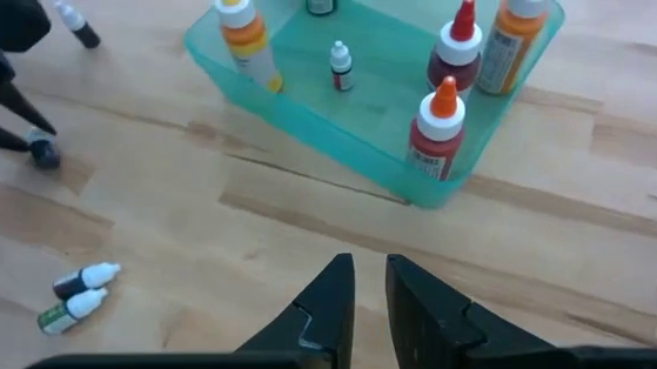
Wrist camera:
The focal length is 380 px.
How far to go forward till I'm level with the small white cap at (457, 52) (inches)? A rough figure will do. 7
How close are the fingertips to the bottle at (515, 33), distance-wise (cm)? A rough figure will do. 25
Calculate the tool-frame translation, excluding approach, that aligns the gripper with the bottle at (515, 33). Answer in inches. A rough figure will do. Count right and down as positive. [5, -3]
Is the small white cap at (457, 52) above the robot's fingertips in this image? yes
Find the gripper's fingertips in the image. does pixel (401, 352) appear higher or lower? lower
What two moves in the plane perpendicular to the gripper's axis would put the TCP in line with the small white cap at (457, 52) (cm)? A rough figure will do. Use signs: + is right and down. [7, -7]
